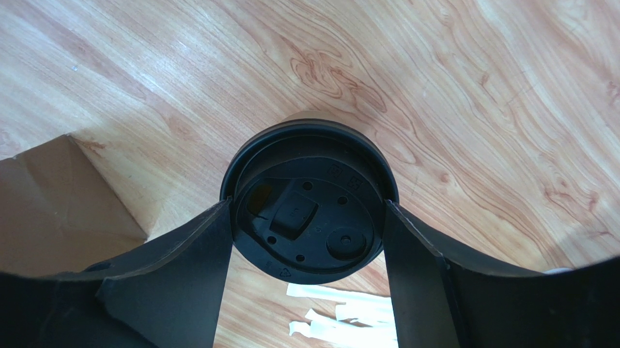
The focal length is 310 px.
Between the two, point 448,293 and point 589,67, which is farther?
point 589,67

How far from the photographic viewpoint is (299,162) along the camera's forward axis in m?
0.13

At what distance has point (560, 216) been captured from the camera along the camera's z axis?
11.22 inches

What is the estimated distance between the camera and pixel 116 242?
0.25 metres

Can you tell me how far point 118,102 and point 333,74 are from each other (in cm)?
16.8

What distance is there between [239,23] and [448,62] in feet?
0.51

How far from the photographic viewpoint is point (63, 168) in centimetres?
22.8

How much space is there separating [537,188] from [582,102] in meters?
0.08

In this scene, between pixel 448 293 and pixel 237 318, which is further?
pixel 237 318

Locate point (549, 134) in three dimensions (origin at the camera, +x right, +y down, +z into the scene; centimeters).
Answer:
(20.1, -3.2, 25.5)

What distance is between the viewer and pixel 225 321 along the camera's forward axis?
1.075 ft

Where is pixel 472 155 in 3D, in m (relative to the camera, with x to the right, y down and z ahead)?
(0.140, -0.015, 0.261)

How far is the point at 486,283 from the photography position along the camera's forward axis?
59mm

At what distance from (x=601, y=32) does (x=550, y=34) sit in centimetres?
3.6

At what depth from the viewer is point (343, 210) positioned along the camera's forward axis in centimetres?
13.8

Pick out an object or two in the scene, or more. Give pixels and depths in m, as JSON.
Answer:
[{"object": "black lid", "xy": [309, 210], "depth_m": 0.140}]

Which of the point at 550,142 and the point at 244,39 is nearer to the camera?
the point at 244,39

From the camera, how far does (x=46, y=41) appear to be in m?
0.22
